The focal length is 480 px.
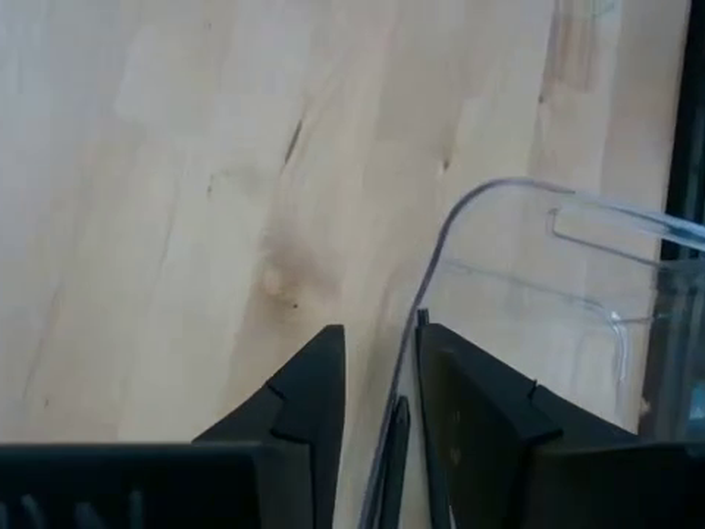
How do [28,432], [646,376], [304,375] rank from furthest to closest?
[646,376] → [28,432] → [304,375]

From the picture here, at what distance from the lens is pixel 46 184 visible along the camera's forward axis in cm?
24.1

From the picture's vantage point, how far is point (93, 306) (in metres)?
0.238

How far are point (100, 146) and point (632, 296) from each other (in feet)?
1.041

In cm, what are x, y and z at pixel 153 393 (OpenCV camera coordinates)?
(-10.1, 6.5, 23.7)

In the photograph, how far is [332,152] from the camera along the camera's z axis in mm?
270

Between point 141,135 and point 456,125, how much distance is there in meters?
0.178

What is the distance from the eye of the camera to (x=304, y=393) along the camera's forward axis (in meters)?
0.071

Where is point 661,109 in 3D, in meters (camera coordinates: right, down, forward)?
(0.199, -0.100, 0.312)

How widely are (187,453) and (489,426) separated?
4.4 cm

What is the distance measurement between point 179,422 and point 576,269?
0.239m

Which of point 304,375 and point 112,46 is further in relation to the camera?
point 112,46

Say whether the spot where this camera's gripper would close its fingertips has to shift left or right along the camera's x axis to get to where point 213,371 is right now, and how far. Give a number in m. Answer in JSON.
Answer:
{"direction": "left", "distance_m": 0.078}

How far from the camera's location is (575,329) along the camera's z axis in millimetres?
282

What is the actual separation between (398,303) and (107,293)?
6.04 inches

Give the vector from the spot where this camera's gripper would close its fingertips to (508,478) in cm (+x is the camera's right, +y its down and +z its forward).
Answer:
(1.3, 0.7, -4.9)

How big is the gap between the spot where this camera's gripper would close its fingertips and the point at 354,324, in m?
0.150

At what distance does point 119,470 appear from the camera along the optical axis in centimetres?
3.4

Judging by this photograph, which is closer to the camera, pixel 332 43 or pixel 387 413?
pixel 387 413

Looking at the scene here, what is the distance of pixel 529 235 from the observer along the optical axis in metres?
0.284

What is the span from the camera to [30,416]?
0.226 meters

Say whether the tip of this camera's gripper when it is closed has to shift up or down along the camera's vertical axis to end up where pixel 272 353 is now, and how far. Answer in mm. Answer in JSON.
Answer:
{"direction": "down", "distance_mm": 27}

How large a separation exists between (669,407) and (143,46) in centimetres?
36.8

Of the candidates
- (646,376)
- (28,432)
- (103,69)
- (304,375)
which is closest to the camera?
(304,375)

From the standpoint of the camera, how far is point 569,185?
0.961ft

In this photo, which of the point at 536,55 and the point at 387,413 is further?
the point at 536,55

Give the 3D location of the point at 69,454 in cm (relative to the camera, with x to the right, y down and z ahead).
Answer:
(-2.1, 1.4, 3.4)
